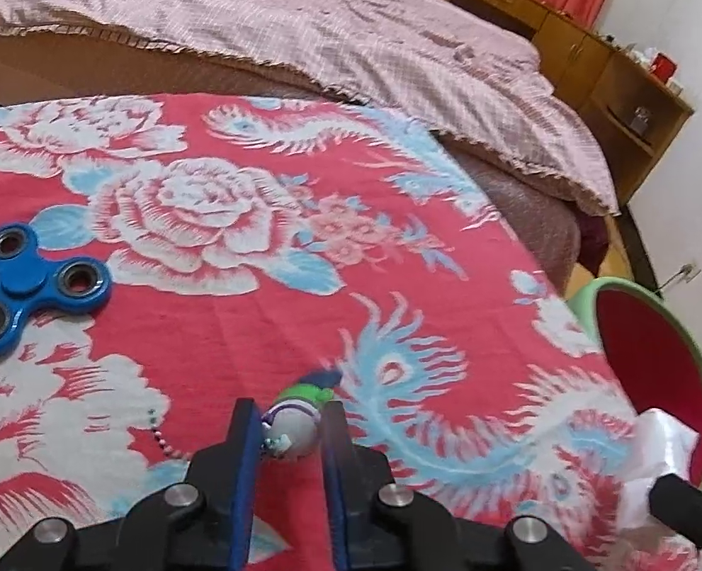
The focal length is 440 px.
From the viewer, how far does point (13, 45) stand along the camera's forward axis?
65.5cm

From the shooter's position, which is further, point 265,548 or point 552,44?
point 552,44

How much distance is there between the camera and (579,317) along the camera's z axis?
0.315 metres

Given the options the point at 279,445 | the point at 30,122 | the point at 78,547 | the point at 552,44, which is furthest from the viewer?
the point at 552,44

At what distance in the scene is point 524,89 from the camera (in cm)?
76.7

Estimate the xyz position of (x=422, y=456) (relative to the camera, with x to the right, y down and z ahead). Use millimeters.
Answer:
(31, 71, 172)

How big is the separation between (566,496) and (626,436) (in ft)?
0.258

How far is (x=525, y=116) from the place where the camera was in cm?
67.4

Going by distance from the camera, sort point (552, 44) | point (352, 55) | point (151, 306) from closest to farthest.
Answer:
point (151, 306) → point (352, 55) → point (552, 44)

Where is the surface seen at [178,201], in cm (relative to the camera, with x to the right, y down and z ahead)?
(-9.3, -4.7, 22.1)

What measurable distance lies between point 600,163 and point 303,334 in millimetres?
737

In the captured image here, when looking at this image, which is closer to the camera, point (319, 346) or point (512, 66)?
point (319, 346)

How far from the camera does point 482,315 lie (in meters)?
0.245

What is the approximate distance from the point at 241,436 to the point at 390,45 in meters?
0.791

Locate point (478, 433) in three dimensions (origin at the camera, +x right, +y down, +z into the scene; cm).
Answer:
(6.1, 6.8, 19.0)

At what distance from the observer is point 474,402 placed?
0.201 metres

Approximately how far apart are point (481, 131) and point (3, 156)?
0.635 metres

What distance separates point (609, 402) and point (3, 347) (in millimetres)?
325

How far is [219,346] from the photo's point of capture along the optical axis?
173 millimetres

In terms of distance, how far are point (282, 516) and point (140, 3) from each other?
2.990 feet

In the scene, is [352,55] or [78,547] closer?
[78,547]

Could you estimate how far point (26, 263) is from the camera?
0.491 ft

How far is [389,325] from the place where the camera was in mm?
214
